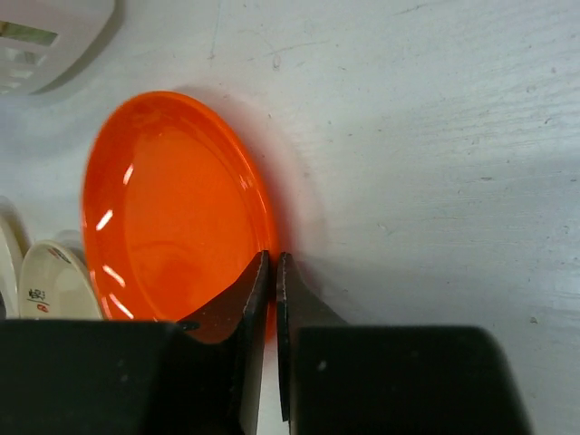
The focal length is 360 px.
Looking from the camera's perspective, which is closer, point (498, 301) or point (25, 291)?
point (498, 301)

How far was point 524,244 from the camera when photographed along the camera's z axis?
104 millimetres

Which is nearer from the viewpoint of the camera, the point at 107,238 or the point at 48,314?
the point at 107,238

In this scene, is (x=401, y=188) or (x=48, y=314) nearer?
(x=401, y=188)

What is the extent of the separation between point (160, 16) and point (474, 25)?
157mm

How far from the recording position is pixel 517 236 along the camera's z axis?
0.345ft

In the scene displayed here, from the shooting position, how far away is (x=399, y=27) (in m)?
0.118

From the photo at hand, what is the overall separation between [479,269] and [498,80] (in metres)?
0.058

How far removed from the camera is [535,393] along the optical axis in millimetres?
107

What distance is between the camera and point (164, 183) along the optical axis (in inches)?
7.67

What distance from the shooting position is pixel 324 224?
0.143 meters

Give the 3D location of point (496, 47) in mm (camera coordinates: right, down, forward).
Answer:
(61, -52, 103)

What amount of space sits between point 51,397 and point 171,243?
175 millimetres

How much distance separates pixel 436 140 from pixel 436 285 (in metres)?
0.048

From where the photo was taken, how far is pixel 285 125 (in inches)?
5.88

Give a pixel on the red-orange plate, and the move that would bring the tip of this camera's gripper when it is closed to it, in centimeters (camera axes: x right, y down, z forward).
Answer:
[173, 213], offset (-5.7, -2.2, 4.4)

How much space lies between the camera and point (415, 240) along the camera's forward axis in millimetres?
123

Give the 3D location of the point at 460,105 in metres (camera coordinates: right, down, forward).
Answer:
(0.053, -0.037, 0.110)
